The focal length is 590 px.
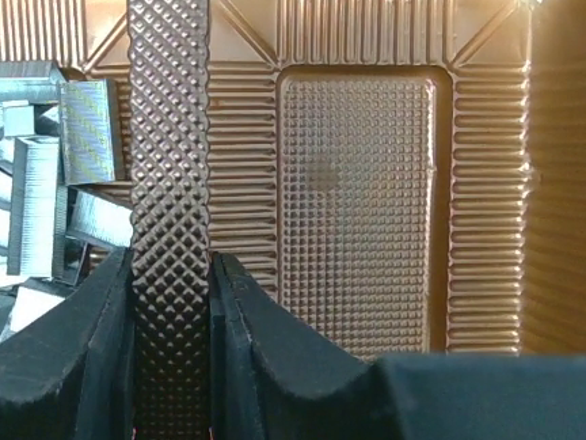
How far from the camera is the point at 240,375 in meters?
0.088

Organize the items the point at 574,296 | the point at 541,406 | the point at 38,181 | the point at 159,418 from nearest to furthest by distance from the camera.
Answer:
1. the point at 541,406
2. the point at 159,418
3. the point at 38,181
4. the point at 574,296

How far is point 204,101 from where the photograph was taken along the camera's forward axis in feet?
0.400

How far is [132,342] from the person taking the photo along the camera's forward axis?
0.383 feet

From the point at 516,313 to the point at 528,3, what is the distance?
9.6 centimetres

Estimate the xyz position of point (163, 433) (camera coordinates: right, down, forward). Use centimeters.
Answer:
(-2.7, 4.5, 12.3)

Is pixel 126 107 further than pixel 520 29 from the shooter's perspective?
No

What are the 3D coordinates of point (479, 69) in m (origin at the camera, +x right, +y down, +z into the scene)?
(0.056, -0.046, 0.192)

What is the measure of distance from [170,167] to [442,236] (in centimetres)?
10.6

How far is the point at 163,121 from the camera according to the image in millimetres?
119

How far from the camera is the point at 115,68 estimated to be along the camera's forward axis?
167 millimetres

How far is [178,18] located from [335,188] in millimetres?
85

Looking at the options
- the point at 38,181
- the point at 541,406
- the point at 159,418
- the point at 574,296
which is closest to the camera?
the point at 541,406

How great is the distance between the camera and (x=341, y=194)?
190 millimetres

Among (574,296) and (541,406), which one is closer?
(541,406)

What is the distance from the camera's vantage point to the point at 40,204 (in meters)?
0.160

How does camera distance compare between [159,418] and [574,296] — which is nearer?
[159,418]

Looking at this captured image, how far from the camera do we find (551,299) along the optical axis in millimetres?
190

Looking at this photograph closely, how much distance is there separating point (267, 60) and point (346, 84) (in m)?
0.026

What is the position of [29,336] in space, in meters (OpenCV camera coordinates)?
(-0.039, 0.017, 0.083)

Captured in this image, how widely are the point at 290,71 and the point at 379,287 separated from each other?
73 mm

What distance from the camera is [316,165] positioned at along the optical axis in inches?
7.35

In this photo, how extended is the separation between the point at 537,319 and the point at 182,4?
0.143 meters
